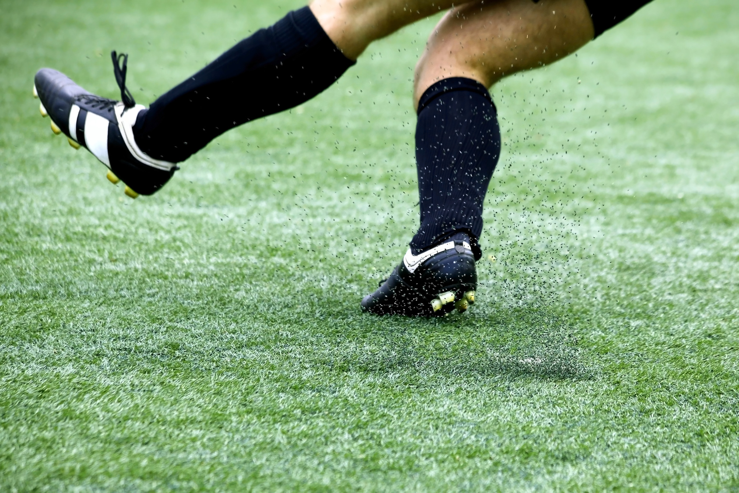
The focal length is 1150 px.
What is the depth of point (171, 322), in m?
1.859
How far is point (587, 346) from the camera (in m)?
1.835
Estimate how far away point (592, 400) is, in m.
1.638
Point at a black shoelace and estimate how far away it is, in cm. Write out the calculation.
Pixel: (122, 78)
Edges: (114, 50), (128, 107)
Span in the image = √((128 - 114)² + (107 - 50)²) = 59 px
Physical span ≈ 9.5 cm
Distance = focal length × physical span / span in the image = 1150 × 9.5 / 59 = 185.2 cm
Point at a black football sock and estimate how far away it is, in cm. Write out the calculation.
Pixel: (241, 86)
Edges: (139, 144), (330, 40)
Span in the image = √((330 - 139)² + (144 - 40)²) = 217 px
Physical span ≈ 33.6 cm
Distance = focal length × physical span / span in the image = 1150 × 33.6 / 217 = 178.1 cm
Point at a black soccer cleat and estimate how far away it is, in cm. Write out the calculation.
Pixel: (103, 128)
Edges: (40, 69), (162, 186)
Span in the image = √((162 - 40)² + (186 - 69)²) = 169 px
Physical span ≈ 27.4 cm
Distance = focal length × physical span / span in the image = 1150 × 27.4 / 169 = 186.4 cm
